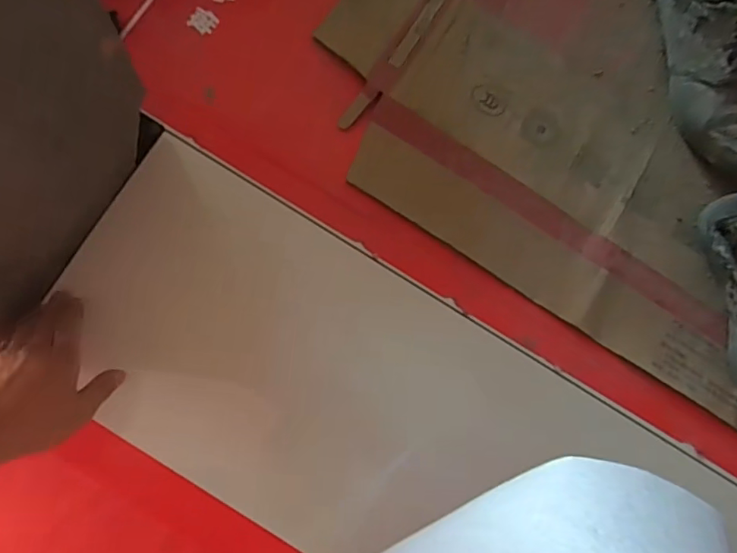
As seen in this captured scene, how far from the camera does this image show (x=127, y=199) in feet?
1.805

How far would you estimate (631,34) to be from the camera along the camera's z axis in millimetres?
665

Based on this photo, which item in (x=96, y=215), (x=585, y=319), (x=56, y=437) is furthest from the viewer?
(x=585, y=319)

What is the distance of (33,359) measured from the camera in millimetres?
427

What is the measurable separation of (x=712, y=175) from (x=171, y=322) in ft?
2.021

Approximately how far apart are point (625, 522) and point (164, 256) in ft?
1.555

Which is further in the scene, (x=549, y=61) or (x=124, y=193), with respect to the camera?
(x=549, y=61)

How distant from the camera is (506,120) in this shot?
62.5cm

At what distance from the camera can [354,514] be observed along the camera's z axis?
582 mm

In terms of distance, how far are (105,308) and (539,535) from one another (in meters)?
0.444

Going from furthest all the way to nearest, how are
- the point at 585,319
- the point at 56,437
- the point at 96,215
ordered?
the point at 585,319, the point at 96,215, the point at 56,437

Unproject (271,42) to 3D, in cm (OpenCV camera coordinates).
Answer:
(-10.8, -25.7, 60.9)

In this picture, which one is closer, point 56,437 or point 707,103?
point 56,437

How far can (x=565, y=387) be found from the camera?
1.823 ft

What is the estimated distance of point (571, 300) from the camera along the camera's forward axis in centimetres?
59.0

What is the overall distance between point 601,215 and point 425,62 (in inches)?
10.18

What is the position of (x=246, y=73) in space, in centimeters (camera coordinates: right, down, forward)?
(-13.5, -22.1, 60.0)

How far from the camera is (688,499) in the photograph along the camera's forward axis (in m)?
0.365

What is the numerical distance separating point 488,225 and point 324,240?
6.87 inches

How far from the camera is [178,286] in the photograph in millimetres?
565

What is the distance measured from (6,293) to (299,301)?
0.274m

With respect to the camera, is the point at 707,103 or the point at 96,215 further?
the point at 707,103

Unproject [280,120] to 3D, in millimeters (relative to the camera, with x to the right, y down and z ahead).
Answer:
(-97, -168, 594)
